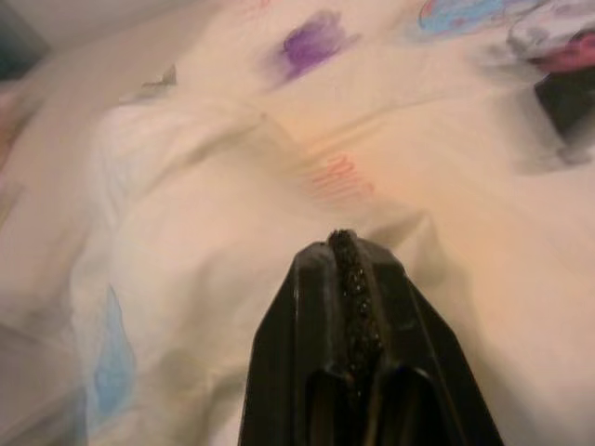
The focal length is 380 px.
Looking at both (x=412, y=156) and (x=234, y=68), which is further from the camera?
(x=234, y=68)

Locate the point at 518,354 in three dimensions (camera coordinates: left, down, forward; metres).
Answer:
(-0.107, 0.066, 0.186)

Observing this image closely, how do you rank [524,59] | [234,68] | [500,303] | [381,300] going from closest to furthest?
[381,300]
[500,303]
[524,59]
[234,68]

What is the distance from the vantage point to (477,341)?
19.6cm

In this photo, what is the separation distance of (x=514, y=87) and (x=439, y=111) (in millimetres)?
55

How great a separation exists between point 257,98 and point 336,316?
0.421 metres

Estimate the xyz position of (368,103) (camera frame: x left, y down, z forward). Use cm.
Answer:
(-6.6, -10.9, 35.7)

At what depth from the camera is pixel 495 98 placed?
0.945 ft

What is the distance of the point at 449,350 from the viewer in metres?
0.066

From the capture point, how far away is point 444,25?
375mm

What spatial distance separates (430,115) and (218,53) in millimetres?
387

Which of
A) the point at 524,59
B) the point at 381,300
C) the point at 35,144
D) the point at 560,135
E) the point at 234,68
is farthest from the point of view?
the point at 35,144

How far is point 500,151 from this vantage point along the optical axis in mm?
257

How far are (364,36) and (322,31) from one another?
0.240 ft

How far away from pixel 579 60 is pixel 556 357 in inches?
8.50

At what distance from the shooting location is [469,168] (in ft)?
0.851

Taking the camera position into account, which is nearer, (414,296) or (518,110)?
(414,296)

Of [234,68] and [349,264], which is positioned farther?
[234,68]

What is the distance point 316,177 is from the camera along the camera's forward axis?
32.3 centimetres

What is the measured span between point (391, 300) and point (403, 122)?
0.277 meters

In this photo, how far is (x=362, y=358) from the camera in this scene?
0.062 metres

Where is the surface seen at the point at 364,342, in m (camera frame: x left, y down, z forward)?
(-0.011, 0.020, 0.063)

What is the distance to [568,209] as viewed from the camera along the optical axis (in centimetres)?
21.4
